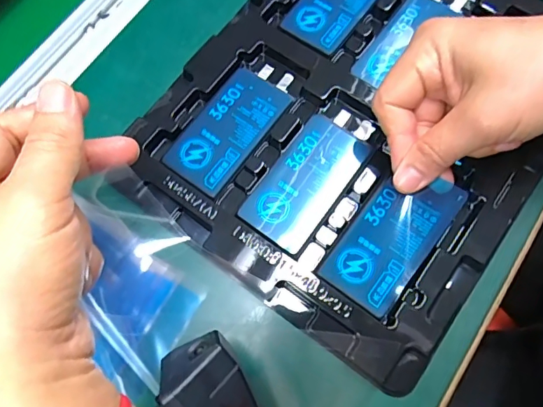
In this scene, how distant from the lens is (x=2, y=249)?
141mm

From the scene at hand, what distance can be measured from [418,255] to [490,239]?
0.136ft

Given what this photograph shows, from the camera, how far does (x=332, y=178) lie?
0.28m

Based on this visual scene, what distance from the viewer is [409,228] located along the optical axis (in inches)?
10.62

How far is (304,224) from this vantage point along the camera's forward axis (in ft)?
0.89

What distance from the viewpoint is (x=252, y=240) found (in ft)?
0.86

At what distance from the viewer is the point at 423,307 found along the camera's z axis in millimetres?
252

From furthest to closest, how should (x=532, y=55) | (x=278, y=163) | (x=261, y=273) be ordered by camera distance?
(x=278, y=163)
(x=261, y=273)
(x=532, y=55)

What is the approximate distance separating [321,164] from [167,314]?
12.7 centimetres

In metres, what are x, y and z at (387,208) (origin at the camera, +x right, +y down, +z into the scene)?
(0.068, 0.003, 0.274)

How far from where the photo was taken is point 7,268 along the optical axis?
139 millimetres

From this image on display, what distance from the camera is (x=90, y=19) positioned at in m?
0.33

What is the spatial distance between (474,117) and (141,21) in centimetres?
23.3

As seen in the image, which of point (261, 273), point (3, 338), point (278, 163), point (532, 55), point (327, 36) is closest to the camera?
point (3, 338)

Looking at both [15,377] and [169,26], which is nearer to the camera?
[15,377]

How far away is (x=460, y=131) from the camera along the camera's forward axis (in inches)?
9.02

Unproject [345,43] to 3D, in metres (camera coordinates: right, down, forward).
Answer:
(0.049, -0.107, 0.311)

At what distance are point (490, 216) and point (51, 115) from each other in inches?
9.15

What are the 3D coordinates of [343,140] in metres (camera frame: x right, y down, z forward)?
(0.045, -0.039, 0.287)

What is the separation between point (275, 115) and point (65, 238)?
0.17m

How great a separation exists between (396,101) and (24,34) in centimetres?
46.2

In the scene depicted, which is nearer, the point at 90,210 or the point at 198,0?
the point at 90,210

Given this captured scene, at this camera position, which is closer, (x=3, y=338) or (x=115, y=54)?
(x=3, y=338)
